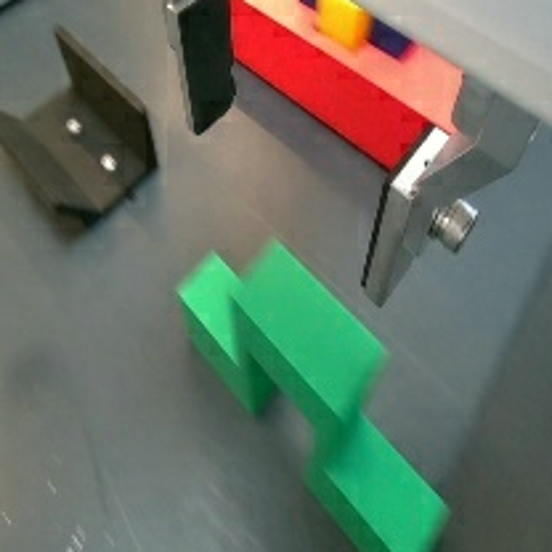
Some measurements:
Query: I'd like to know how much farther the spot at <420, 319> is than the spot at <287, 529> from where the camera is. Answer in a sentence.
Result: The spot at <420, 319> is farther by 5.7 centimeters.
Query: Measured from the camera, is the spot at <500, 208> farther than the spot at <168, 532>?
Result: yes
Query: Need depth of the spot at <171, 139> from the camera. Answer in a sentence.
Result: It's roughly 35.8 centimeters from the lens.
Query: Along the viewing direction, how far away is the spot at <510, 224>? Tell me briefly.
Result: Roughly 32.5 centimeters from the viewpoint.
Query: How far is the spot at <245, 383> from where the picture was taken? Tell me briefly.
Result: 23.1 centimeters from the camera.
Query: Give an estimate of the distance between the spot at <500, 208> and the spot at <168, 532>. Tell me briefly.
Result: Best guess: 29.8 centimeters.
